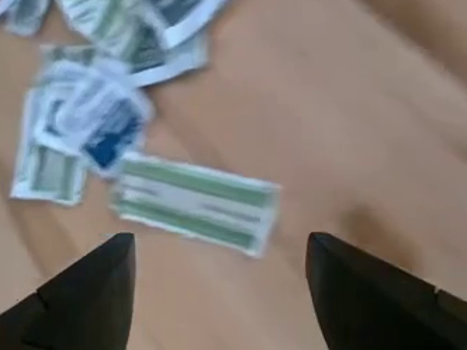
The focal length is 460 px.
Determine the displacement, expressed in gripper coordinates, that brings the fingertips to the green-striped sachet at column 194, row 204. 0.2 inches to the left, 1.4 inches down, 4.2 inches forward
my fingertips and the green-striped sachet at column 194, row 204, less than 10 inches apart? Yes
